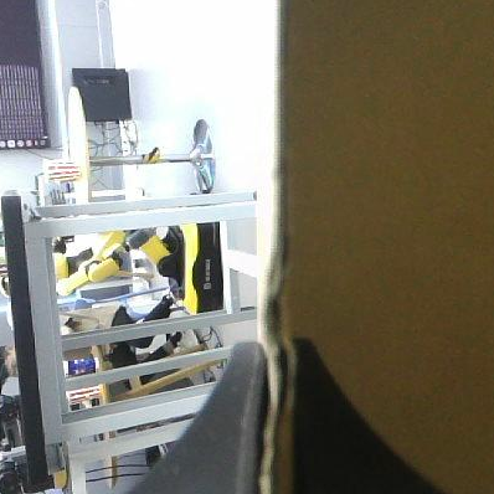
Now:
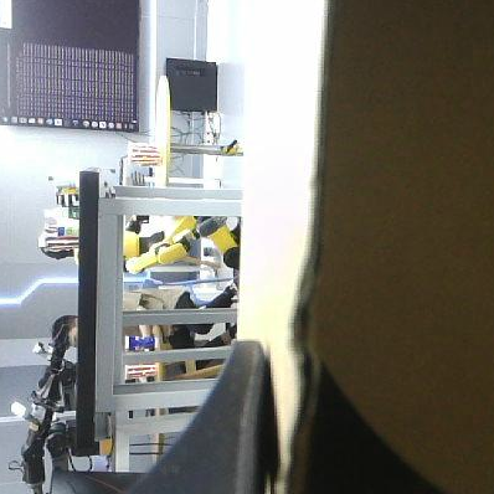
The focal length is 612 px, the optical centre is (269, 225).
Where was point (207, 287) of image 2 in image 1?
[143, 299]
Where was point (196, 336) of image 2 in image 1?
[137, 351]
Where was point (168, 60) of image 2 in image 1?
[74, 70]
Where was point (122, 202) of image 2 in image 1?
[46, 224]
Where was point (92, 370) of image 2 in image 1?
[37, 401]
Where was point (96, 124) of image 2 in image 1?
[4, 144]
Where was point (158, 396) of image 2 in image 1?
[108, 419]
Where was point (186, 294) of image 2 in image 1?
[122, 309]
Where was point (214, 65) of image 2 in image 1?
[123, 72]
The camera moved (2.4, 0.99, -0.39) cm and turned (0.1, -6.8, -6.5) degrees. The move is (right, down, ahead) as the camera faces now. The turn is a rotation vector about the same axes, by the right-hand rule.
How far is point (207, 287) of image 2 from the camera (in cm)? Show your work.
Same point in image 1: (143, 299)
Lens distortion: small
Without the rotation = (143, 299) rotated by (-0.1, 6.8, 6.5) degrees = (210, 288)
Disparity in x = 210 - 207 = 3 px, too small to triangulate
Estimated depth ~ 459.2 cm
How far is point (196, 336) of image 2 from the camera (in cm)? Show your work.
Same point in image 1: (137, 351)
Lens distortion: small
Without the rotation = (137, 351) rotated by (-0.1, 6.8, 6.5) degrees = (198, 338)
Disparity in x = 198 - 196 = 2 px, too small to triangulate
Estimated depth ~ 457.2 cm
